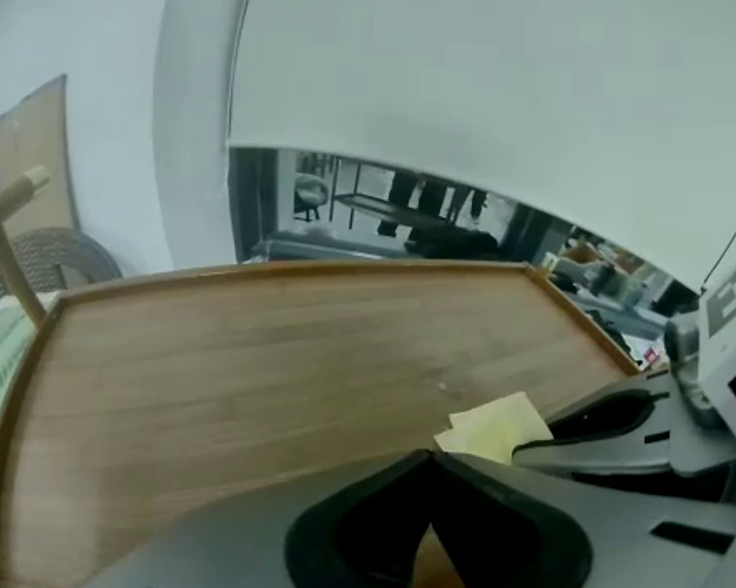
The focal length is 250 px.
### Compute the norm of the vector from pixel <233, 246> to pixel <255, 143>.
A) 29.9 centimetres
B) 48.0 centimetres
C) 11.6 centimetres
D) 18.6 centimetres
A) 29.9 centimetres

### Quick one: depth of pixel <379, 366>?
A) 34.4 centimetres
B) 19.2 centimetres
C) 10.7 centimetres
B) 19.2 centimetres

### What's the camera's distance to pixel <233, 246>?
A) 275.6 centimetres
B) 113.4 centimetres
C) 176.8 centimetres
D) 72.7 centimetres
D) 72.7 centimetres

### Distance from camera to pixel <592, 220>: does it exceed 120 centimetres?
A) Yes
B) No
B) No

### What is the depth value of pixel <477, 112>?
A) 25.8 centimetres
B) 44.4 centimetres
B) 44.4 centimetres

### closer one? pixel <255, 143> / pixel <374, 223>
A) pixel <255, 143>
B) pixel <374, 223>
A) pixel <255, 143>

